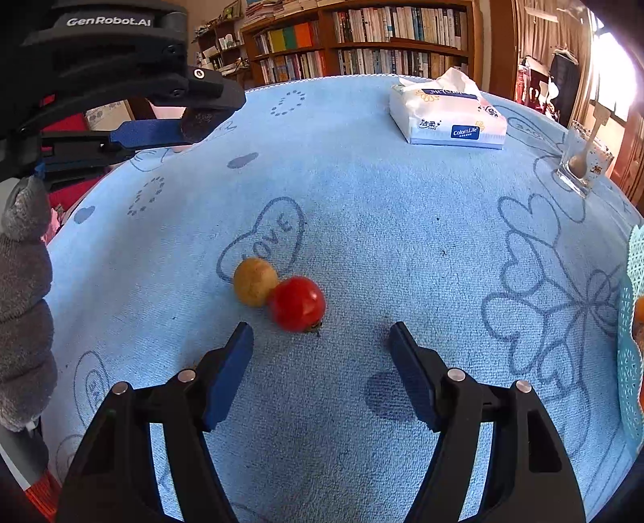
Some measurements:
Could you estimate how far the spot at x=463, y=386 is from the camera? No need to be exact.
Approximately 6 cm.
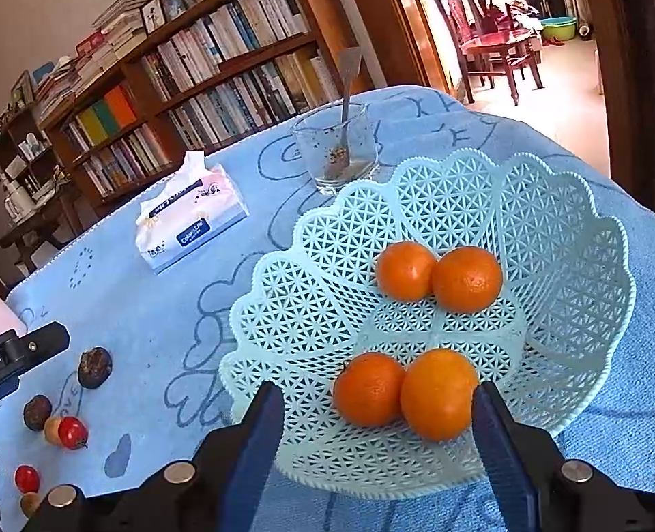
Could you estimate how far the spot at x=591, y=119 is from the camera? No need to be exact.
Approximately 190 cm.
